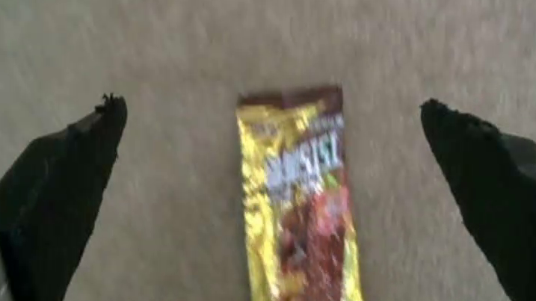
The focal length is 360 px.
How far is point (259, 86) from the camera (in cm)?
26.1
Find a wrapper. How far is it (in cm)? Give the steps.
Pixel: (301, 215)
Opposite edges: (244, 226), (351, 215)
Span in pixels = √((351 − 244)² + (226 − 215)²) = 108 px
True span ≈ 7.2 cm
Distance from the camera = focal length × true span ÷ span in pixels = 360 × 7.2 ÷ 108 = 24.0 cm
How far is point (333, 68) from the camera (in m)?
0.27
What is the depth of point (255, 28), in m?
0.27
